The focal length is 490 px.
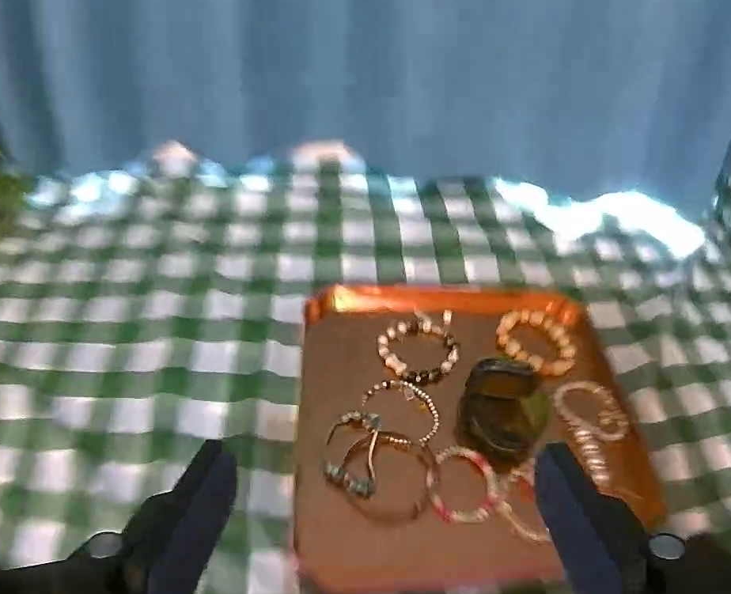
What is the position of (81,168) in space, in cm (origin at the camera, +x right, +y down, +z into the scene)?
(-36.7, -16.8, 53.9)

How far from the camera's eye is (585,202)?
1.962 feet

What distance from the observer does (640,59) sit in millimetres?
431

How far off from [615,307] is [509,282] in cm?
11.6

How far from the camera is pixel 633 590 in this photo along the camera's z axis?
59 mm

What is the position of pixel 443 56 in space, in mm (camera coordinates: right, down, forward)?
(79, -249, 456)

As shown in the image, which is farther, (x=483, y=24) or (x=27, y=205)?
(x=27, y=205)

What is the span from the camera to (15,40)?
0.411m

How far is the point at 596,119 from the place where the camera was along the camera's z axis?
48.6 cm

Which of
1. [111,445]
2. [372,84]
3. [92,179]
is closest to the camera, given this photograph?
[111,445]

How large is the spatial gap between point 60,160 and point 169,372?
1.254ft

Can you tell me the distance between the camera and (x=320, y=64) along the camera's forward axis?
52.2 cm

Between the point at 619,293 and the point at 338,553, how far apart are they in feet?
1.244

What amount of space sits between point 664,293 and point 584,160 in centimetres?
18.5

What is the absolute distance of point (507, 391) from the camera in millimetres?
328

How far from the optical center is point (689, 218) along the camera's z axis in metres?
0.544

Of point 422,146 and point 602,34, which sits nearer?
point 602,34

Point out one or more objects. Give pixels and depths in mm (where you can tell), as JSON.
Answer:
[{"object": "chunky cream bead bracelet", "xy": [535, 342]}, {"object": "mixed dark-and-light bead bracelet", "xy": [417, 346]}, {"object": "copper tray", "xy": [429, 560], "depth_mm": 266}, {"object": "green-and-white checked tablecloth", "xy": [65, 366], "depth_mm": 359}]
